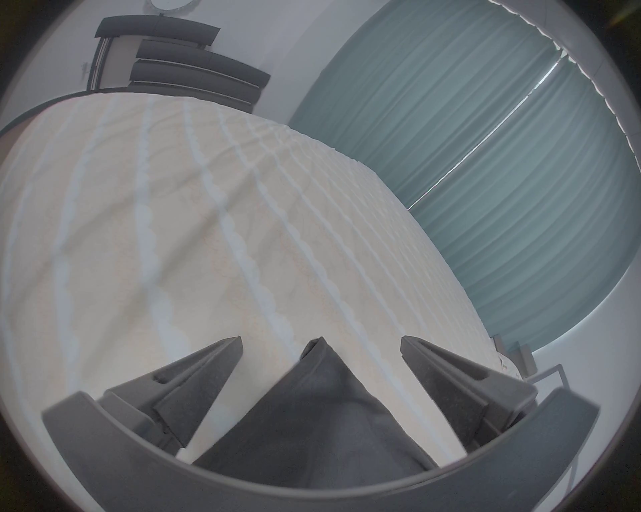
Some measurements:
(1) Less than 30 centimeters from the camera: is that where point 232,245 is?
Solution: yes
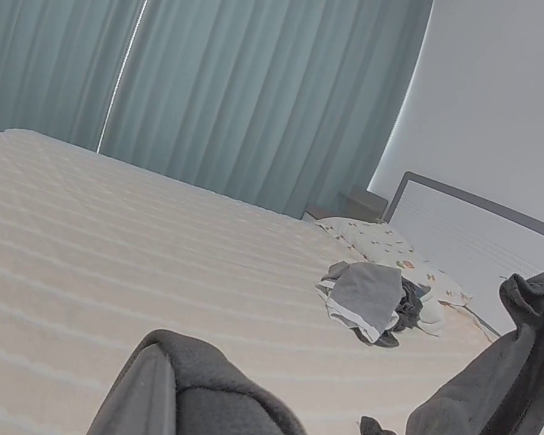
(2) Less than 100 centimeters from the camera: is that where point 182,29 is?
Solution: no
